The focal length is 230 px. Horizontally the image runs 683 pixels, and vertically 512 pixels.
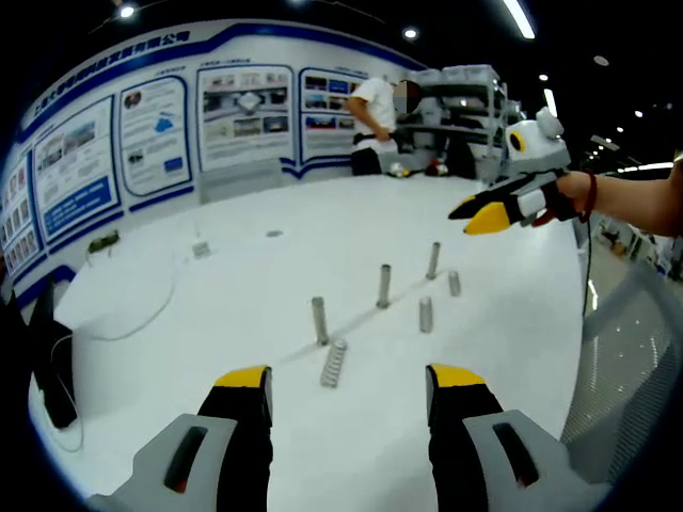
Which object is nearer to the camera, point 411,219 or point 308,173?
point 411,219

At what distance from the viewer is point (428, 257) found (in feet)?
1.303

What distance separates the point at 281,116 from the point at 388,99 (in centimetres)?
108.7

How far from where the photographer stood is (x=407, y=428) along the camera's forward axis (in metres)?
0.143

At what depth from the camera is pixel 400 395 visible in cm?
17.2

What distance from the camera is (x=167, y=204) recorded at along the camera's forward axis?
1.517 metres

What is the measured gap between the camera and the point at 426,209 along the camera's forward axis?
2.229 ft

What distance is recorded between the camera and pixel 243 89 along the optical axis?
4.826 feet

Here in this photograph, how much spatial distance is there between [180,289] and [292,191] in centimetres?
72.3

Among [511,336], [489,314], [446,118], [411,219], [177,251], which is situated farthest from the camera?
[446,118]

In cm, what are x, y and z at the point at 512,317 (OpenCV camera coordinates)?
(22.9, 7.7, 24.4)

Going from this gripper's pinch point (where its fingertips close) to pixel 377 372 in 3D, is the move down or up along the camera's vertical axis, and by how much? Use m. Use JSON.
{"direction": "down", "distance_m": 0.048}

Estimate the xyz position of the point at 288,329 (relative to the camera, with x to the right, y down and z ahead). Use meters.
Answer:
(-0.066, 0.078, 0.248)

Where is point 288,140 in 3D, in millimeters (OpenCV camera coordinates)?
(-573, -1214, 1991)

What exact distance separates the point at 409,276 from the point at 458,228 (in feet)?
0.961

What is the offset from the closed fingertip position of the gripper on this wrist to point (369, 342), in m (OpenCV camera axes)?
(0.022, 0.028, 0.115)

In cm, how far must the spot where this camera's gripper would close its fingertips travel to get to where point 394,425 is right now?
8.9

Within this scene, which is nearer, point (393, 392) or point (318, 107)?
point (393, 392)

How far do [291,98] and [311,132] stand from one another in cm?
44.0

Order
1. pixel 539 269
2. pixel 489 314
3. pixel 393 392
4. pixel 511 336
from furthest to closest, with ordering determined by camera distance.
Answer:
pixel 539 269
pixel 489 314
pixel 511 336
pixel 393 392

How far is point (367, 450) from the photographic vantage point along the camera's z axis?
128 mm

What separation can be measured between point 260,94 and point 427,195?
1874 millimetres

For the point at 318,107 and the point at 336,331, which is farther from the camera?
the point at 318,107

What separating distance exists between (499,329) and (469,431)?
0.238 meters

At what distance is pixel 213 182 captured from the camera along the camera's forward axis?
89.4 cm

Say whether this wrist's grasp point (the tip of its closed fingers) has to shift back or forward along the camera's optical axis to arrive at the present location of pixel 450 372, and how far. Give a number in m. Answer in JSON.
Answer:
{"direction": "back", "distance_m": 0.029}

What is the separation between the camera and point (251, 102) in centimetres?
158.6
